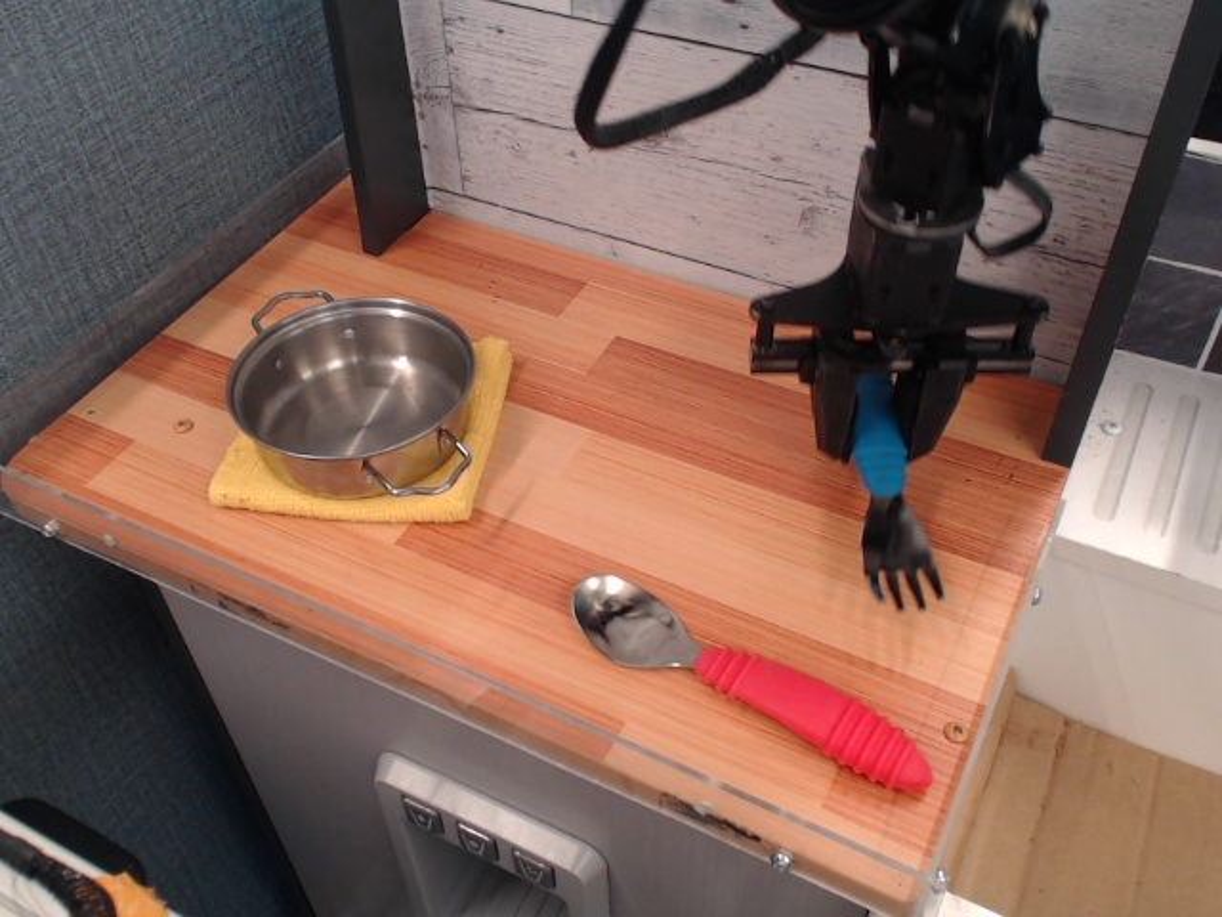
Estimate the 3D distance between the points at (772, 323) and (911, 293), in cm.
5.0
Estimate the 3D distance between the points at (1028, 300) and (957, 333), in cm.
2.6
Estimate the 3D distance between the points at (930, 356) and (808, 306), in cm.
4.9
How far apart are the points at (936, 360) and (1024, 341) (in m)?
0.03
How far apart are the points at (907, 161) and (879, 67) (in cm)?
3.0
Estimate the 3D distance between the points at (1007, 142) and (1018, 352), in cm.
9.2
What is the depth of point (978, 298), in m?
0.41
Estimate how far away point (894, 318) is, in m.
0.40
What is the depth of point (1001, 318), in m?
0.41
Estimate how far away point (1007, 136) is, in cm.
35.1
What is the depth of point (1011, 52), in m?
0.32
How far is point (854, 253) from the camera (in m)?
0.42
